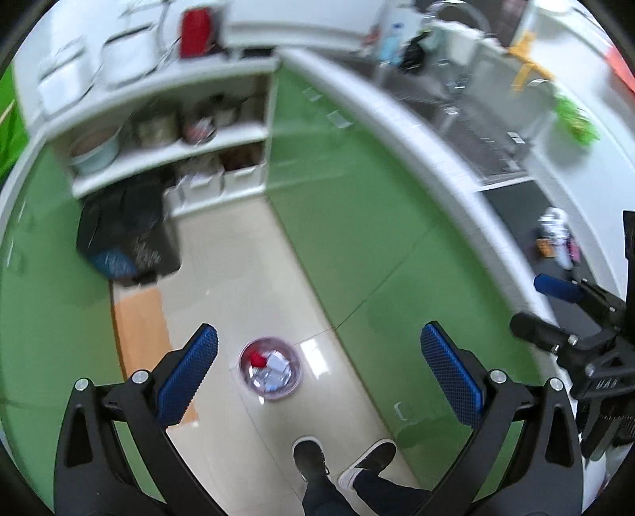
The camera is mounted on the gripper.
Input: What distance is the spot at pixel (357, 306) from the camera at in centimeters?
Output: 72.6 cm.
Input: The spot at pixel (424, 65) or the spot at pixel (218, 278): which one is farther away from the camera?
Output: The spot at pixel (218, 278).
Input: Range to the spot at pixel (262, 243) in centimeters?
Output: 117.1 cm.
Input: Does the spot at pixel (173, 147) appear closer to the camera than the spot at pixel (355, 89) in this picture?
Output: No.
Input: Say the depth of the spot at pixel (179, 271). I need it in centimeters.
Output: 100.8 cm.
